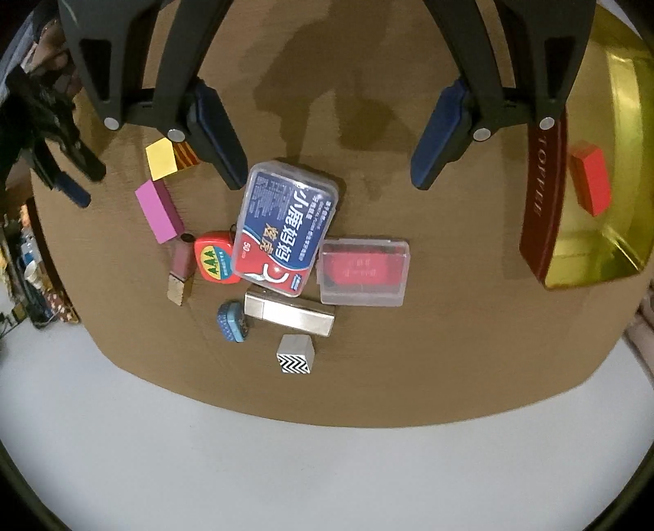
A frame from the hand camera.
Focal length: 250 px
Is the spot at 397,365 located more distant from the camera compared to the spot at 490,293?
Yes.

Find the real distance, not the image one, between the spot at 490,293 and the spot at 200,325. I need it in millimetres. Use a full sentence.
Taking depth into account, the spot at 490,293 and the spot at 200,325 are 321 mm apart.

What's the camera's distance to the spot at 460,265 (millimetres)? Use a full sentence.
The spot at 460,265 appears at a camera distance of 195 mm.

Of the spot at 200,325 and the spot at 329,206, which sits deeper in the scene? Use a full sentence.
Ranking the spot at 200,325 and the spot at 329,206 by depth, the farther comes out as the spot at 200,325.

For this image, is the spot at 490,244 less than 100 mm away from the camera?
No.

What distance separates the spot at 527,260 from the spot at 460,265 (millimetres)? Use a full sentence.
As the crow flies, the spot at 527,260 to the spot at 460,265 is 62 mm.

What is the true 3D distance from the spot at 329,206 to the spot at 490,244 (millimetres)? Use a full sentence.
The distance from the spot at 329,206 to the spot at 490,244 is 142 mm.

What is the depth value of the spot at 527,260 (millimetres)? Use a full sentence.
The distance between the lens and the spot at 527,260 is 161 mm.

